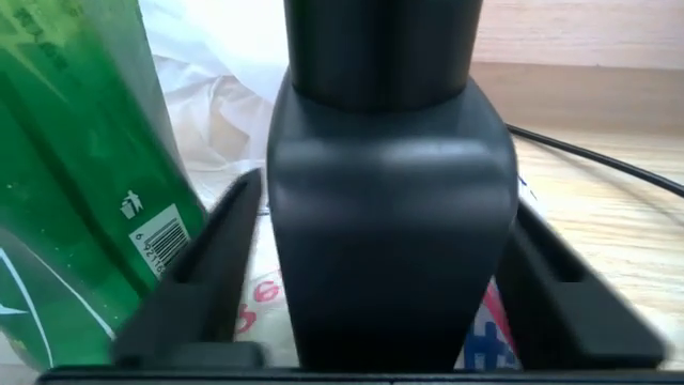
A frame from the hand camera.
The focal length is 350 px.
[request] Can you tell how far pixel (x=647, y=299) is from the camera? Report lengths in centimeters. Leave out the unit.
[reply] 15.1
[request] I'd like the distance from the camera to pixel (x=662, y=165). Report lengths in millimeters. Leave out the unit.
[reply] 228
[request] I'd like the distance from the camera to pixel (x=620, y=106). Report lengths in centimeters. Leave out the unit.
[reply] 29.0
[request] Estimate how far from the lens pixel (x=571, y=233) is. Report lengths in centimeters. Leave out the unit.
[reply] 18.0
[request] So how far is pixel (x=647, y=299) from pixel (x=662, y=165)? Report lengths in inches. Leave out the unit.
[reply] 5.0
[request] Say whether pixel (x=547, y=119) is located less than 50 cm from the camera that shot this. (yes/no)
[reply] Yes
